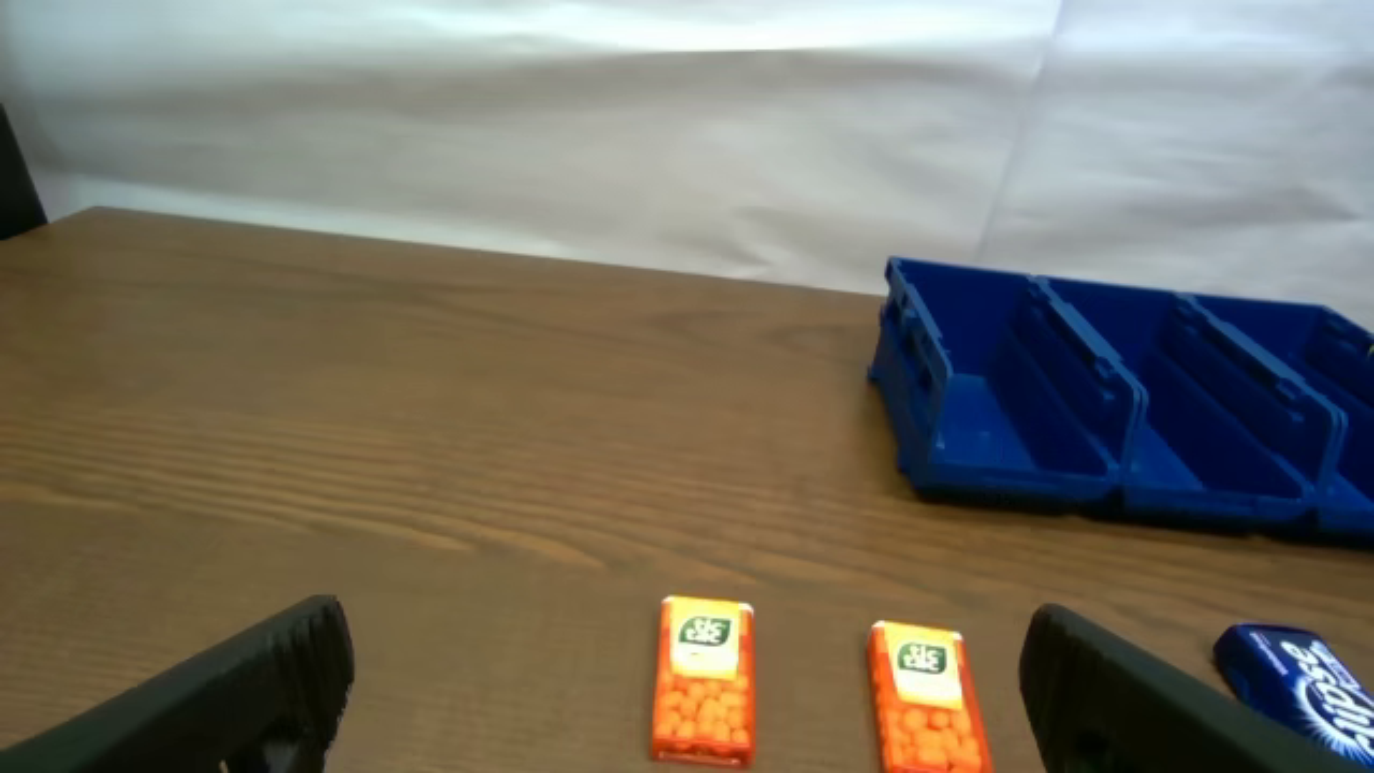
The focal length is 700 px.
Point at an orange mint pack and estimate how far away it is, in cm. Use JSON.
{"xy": [932, 739], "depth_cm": 24.9}
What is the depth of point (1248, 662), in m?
0.284
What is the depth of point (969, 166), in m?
0.535
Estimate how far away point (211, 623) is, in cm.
27.6
